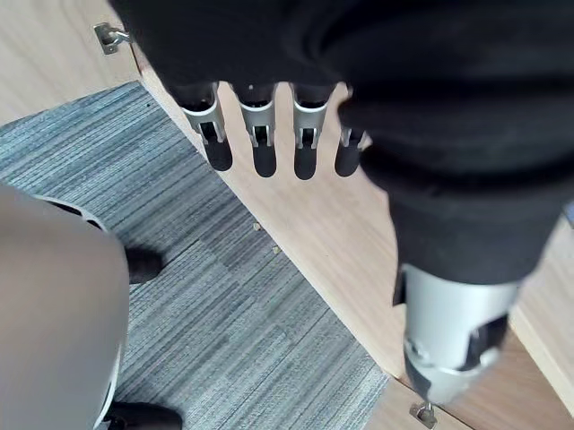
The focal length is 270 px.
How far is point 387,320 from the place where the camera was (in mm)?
610

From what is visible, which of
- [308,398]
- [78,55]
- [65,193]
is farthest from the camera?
[308,398]

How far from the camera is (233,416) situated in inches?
21.78

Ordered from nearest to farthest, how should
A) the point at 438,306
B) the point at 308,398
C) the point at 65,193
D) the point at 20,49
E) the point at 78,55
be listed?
the point at 438,306 → the point at 20,49 → the point at 78,55 → the point at 65,193 → the point at 308,398

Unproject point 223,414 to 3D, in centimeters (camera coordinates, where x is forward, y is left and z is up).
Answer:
(54.8, 14.3, -38.8)

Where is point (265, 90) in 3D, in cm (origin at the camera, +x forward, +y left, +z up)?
(11.9, 1.3, 5.8)

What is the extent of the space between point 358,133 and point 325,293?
0.527m

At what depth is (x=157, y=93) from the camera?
0.538 metres

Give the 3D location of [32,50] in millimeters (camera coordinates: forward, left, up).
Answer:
(349, 343, 225)

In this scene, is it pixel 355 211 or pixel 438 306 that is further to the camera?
pixel 355 211

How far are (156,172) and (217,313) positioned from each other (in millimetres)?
318

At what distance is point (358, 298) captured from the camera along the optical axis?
594 millimetres

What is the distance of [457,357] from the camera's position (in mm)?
58

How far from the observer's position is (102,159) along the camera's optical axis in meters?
0.528

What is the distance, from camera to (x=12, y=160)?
0.483 meters

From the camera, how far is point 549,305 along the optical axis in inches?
7.34

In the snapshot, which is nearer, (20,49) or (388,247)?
(20,49)

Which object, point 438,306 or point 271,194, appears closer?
point 438,306

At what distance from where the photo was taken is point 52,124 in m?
0.507

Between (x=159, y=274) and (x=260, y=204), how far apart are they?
24.4 cm

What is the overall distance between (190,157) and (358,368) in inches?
24.50

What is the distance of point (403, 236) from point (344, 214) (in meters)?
0.550
